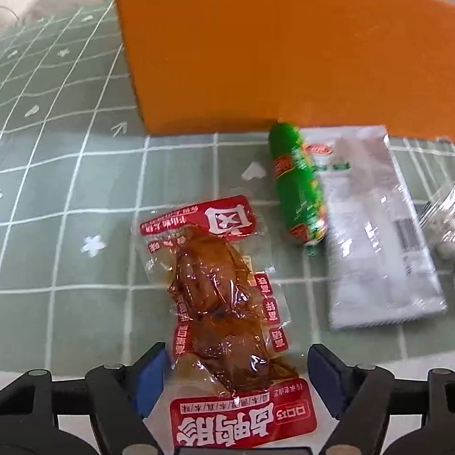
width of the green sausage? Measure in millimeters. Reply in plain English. Probably around 23 mm.
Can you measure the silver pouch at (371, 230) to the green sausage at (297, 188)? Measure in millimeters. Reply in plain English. I'd say 47 mm.
